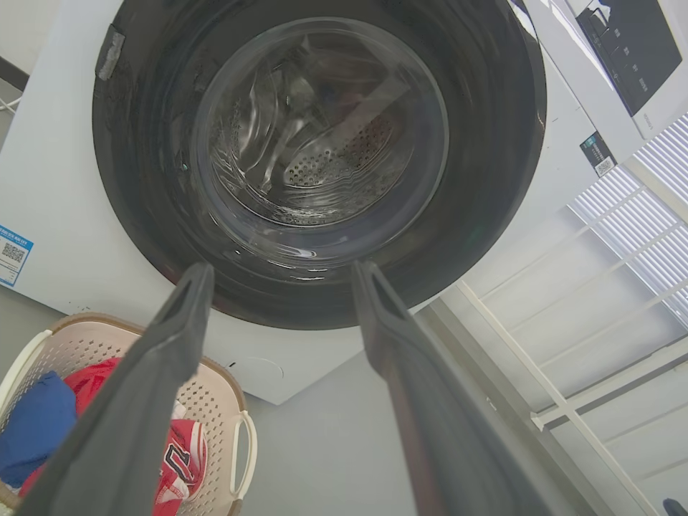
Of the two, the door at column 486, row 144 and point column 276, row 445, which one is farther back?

point column 276, row 445

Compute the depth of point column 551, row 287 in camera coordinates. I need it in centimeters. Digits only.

178.5

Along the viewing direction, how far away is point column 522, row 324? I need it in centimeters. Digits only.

187.4

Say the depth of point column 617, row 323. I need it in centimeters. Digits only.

165.7

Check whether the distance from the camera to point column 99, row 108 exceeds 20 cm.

yes

